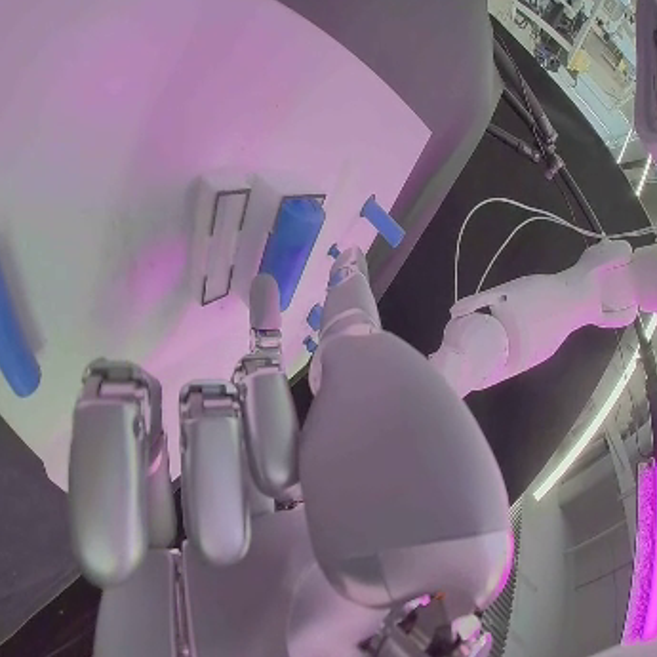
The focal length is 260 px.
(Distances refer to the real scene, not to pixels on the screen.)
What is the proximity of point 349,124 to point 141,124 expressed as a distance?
0.419ft

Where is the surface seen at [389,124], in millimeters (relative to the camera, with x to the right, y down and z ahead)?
(51, -136, 189)

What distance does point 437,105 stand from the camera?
23.4cm

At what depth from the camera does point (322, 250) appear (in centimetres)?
23.3

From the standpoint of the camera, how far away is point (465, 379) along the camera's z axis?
313 mm

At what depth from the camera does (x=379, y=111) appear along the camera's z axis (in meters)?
0.168

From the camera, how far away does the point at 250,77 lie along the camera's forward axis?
0.276 ft

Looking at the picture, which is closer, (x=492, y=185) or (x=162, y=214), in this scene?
(x=162, y=214)

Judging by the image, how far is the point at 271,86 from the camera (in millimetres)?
94

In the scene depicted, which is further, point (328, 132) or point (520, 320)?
point (520, 320)

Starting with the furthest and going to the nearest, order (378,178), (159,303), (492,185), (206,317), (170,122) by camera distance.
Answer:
1. (492,185)
2. (378,178)
3. (206,317)
4. (159,303)
5. (170,122)

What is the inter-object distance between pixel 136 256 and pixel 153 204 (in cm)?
2.0

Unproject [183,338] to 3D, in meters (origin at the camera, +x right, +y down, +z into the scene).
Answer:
(-0.093, 0.004, 0.150)

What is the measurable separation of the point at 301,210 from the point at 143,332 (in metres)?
0.099

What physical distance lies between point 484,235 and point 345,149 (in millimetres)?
622

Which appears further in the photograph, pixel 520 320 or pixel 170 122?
pixel 520 320

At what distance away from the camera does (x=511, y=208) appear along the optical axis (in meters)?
0.570

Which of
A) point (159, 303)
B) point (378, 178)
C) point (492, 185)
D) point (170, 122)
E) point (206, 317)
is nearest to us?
point (170, 122)

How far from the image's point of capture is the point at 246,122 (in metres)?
0.097

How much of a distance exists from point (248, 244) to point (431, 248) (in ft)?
2.242

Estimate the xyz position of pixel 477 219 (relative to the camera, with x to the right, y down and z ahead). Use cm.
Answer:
(40.2, -24.1, 62.0)

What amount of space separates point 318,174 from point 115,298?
13.3cm

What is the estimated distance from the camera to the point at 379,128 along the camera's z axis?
181 mm
